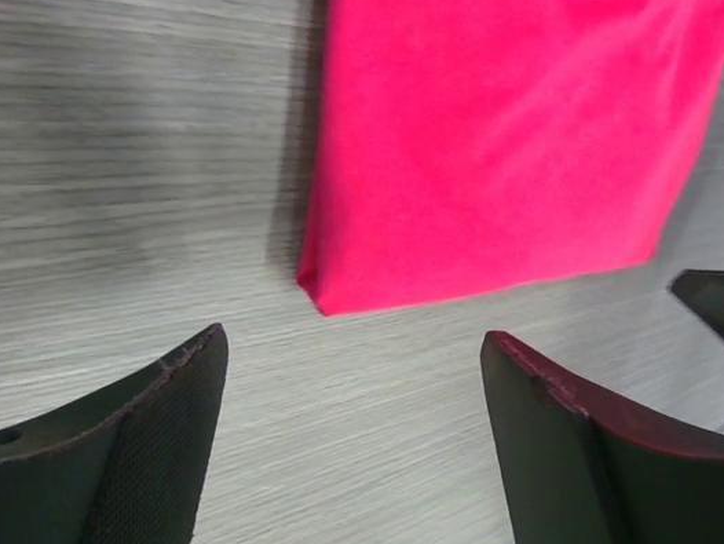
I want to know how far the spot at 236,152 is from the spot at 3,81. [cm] approx. 6.0 centimeters
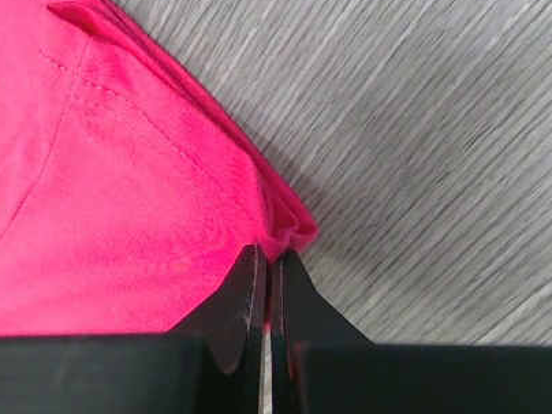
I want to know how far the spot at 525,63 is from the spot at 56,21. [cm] approx. 14.4 centimeters
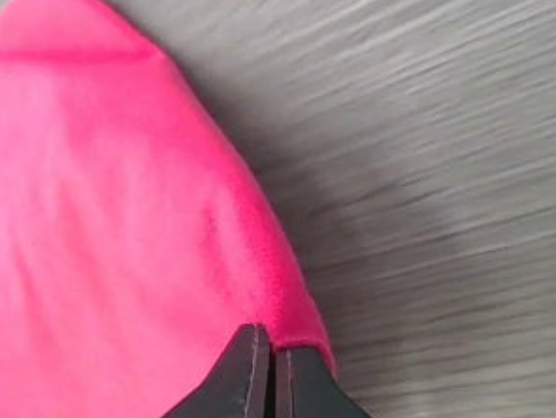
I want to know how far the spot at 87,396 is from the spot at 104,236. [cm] approx. 5.5 centimeters
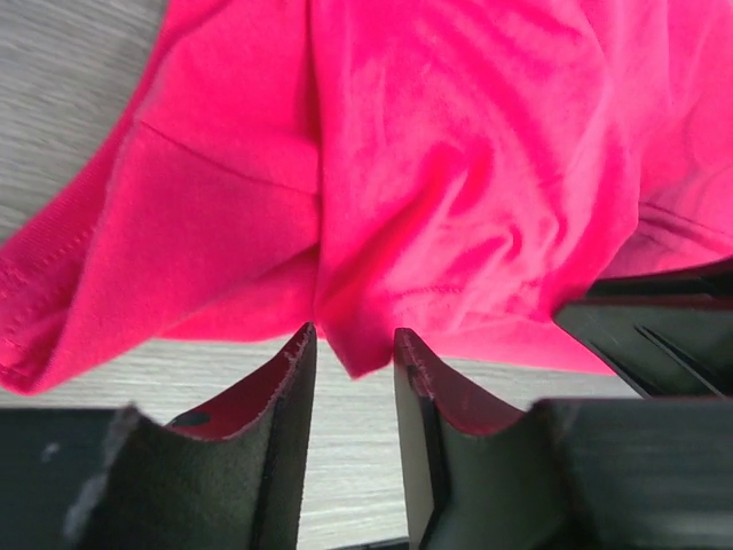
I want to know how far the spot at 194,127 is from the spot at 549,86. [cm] approx. 13.2 centimeters
